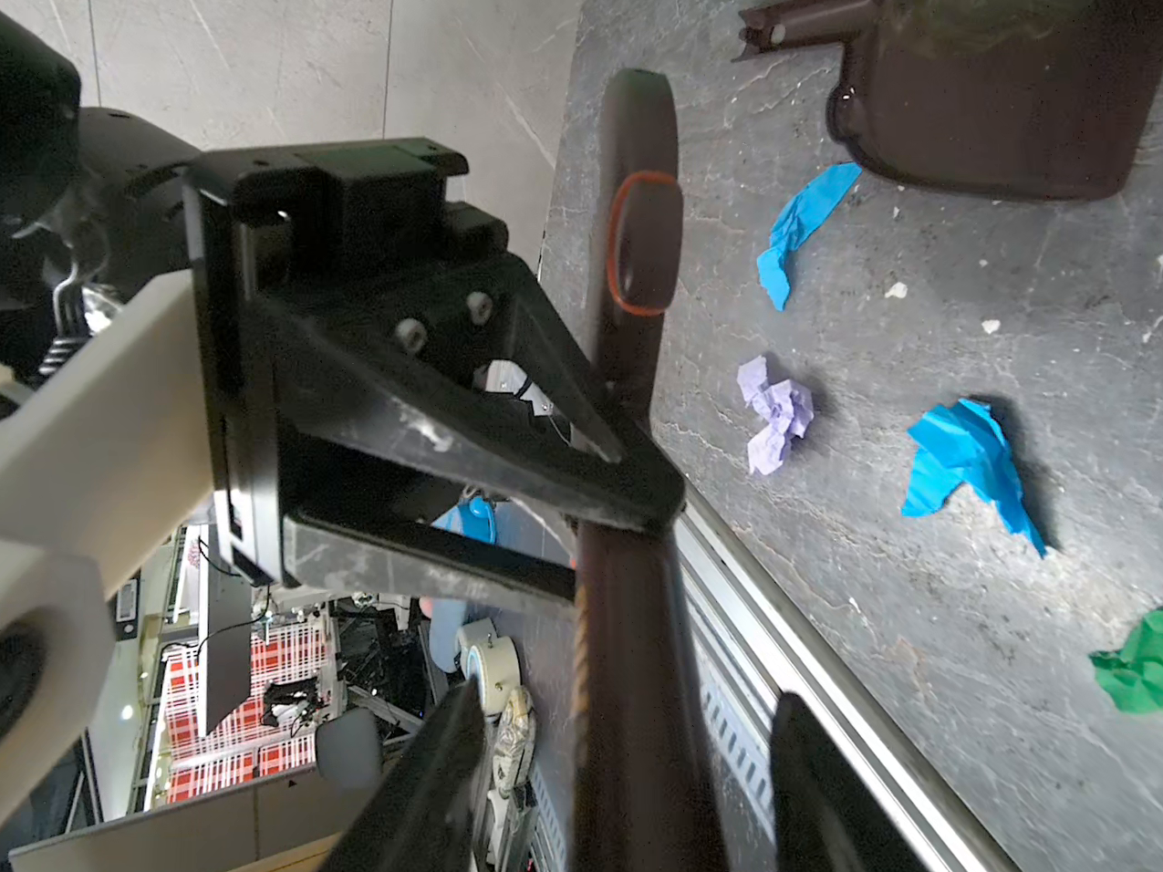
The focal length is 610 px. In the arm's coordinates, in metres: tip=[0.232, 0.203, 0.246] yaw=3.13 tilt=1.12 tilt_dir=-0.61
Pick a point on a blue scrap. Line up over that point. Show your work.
Blue scrap: pixel (812, 204)
Spot straight below the gripper: (617, 718)
Gap right in the picture ≈ -0.168 m, after correcting for the viewing angle (in raw pixels, the point is right of the landing spot)
Gap up in the picture ≈ 0.160 m
Picture right, in the arm's axes = (cos(yaw), sin(yaw)) = (cos(3.13), sin(3.13)) = (-1.000, 0.012)
Picture up, in the arm's axes = (-sin(yaw), cos(yaw)) = (-0.012, -1.000)
Move = gap right * picture right + gap up * picture up = -0.168 * (-1.000, 0.012) + 0.160 * (-0.012, -1.000) = (0.166, -0.162) m
Goal = tip + move = (0.232, 0.203) + (0.166, -0.162) = (0.398, 0.041) m
Length of the move = sqrt(0.166^2 + (-0.162)^2) = 0.232 m
Lined up already (within 0.02 m)? 0.232 >= 0.02, so no
